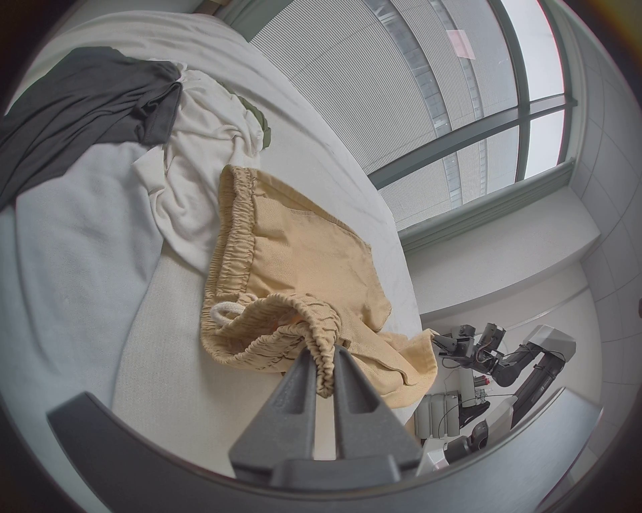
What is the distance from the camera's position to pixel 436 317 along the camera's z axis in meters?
1.972

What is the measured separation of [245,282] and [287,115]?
49.9cm

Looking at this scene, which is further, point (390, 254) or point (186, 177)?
point (390, 254)

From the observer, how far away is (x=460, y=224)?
1.562m

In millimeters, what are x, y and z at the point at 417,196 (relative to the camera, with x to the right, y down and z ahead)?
(964, -600, 1535)

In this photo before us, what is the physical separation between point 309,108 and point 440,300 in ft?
6.847

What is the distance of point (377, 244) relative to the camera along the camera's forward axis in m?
0.671

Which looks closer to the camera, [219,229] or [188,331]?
[188,331]

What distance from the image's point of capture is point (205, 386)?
108 mm

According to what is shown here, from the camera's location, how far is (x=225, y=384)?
12.2 centimetres

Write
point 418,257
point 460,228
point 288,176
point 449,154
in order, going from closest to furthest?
point 288,176
point 449,154
point 460,228
point 418,257

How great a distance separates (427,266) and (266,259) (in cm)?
215.4

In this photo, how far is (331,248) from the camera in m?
0.345

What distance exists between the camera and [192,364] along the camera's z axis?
4.29 inches

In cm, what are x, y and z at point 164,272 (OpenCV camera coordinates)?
(-13.4, 1.3, 11.7)

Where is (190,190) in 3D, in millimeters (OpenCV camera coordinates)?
(-121, -62, 132)

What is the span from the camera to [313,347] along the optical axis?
71 mm

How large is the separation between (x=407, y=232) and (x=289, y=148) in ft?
5.644

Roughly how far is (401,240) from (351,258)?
5.537 ft

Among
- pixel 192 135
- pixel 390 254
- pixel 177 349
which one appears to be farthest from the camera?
pixel 390 254

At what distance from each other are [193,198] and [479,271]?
7.423 feet

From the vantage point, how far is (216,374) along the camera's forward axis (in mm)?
120

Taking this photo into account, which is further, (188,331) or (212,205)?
(212,205)
